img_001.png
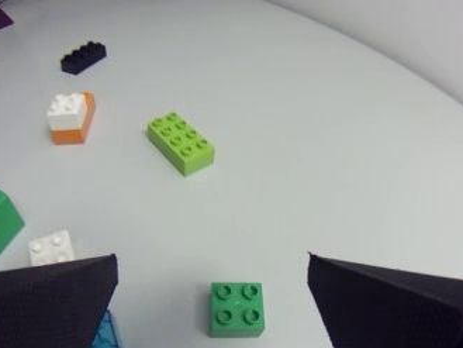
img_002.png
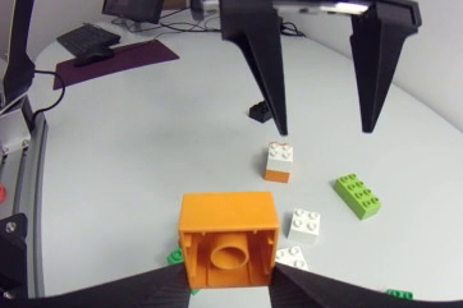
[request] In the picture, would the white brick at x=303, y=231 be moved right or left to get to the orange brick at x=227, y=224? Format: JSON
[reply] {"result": "left"}
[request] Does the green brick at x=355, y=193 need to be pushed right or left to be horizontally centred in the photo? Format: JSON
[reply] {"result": "left"}
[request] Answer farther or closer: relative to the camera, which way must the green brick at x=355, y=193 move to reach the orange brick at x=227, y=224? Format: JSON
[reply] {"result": "closer"}
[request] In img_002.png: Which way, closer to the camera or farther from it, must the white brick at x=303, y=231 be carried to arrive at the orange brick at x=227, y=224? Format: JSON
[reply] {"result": "closer"}
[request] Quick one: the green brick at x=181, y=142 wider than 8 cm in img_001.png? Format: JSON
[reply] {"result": false}
